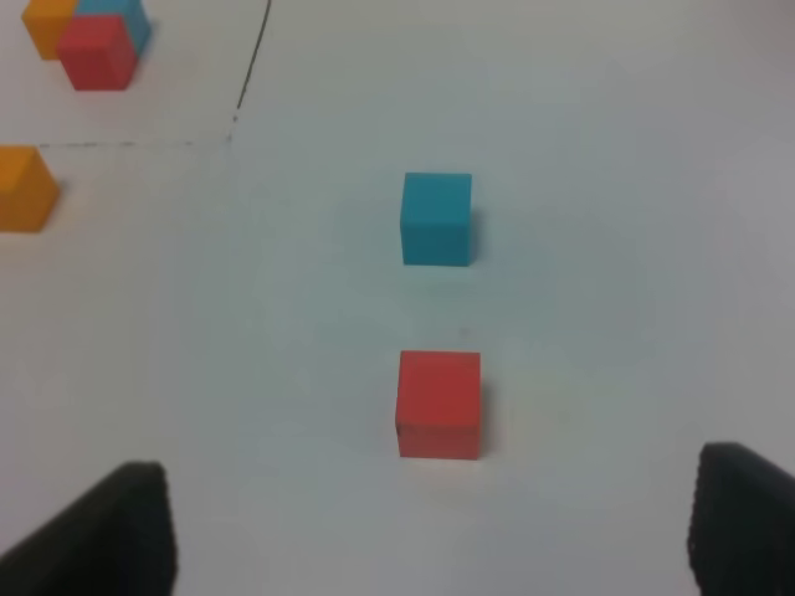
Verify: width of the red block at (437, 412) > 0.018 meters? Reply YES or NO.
YES

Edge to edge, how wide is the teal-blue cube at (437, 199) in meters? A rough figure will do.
approximately 0.04 meters

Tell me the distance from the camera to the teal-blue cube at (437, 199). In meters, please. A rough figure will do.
approximately 0.44 meters

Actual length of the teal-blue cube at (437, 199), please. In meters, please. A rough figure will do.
approximately 0.06 meters

